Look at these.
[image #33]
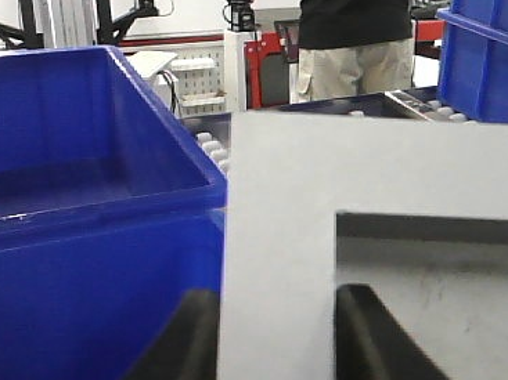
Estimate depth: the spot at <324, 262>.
About 0.122 metres.
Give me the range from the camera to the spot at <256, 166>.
I'd say 0.130 metres.
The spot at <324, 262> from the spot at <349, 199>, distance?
About 0.013 metres, straight-line.
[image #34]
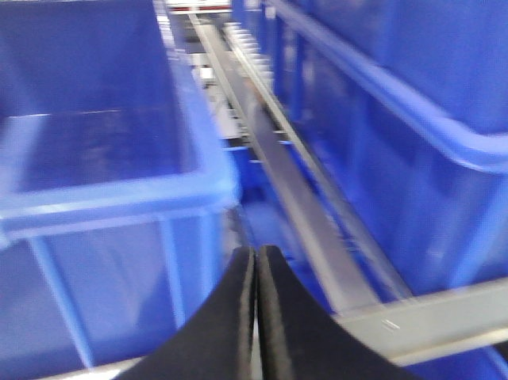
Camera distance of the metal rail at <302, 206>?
0.439 metres from the camera.
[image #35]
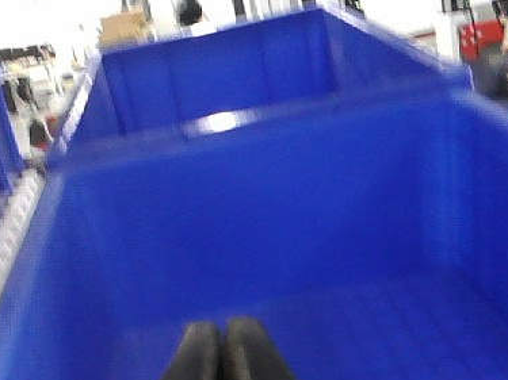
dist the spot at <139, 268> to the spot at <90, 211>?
Somewhere around 0.066 metres.
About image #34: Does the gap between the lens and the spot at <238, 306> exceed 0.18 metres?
No.
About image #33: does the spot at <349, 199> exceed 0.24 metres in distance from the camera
No.
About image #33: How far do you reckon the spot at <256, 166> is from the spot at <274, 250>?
Estimated: 0.017 metres.
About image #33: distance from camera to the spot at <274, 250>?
It's about 0.123 metres away.
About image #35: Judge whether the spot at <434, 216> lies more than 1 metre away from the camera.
No.
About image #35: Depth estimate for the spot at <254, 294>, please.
Looks like 0.574 metres.
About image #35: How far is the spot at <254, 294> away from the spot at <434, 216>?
About 0.163 metres.
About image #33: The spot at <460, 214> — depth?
Roughly 0.126 metres from the viewpoint.
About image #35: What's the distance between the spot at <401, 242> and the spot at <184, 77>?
They're about 0.527 metres apart.
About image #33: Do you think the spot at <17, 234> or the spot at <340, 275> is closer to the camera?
Going with the spot at <340, 275>.
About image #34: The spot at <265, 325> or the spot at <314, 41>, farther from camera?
That would be the spot at <314, 41>.
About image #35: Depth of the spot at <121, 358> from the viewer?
The depth is 0.535 metres.
